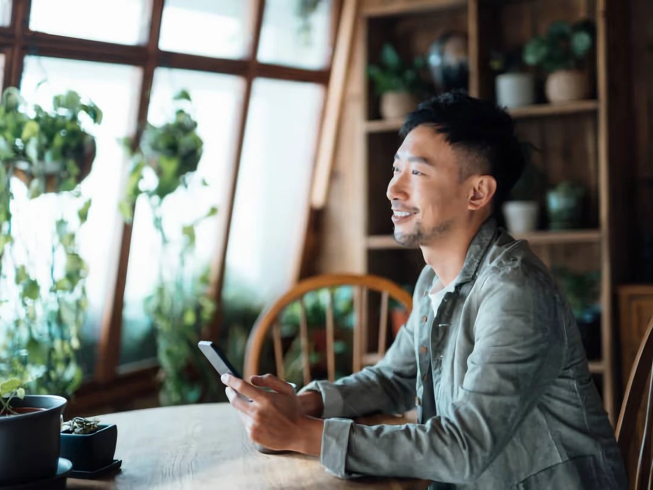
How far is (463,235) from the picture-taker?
59.8 inches

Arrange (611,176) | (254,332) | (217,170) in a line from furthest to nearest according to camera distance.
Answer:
(217,170) > (611,176) > (254,332)

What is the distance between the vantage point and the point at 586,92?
2.94 m

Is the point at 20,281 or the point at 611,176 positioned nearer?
the point at 20,281

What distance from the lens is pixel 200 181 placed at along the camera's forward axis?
9.84 feet

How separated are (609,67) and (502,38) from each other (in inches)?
24.0

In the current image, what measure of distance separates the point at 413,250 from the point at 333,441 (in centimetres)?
245

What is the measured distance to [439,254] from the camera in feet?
5.06

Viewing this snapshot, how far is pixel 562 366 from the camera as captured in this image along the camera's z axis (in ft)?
4.37

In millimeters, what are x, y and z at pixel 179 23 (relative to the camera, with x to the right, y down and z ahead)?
(-618, -930, 2940)

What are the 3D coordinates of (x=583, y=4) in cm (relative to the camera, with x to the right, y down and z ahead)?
(114, -107, 315)

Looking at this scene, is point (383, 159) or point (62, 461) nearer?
point (62, 461)

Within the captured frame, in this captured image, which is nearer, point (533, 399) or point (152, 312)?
point (533, 399)

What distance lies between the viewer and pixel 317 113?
12.2 ft

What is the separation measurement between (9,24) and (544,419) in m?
2.07

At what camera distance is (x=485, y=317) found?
1293 millimetres

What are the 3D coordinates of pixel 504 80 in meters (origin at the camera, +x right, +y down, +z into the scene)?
(0.76, -0.70, 3.02)

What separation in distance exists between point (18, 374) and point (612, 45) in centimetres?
257

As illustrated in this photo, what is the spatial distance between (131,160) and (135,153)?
3cm

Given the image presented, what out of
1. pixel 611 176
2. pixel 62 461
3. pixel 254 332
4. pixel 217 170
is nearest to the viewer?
pixel 62 461

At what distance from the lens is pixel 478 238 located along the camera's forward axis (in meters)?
1.50

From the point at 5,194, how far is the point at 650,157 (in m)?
2.59

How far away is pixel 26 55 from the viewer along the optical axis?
2398mm
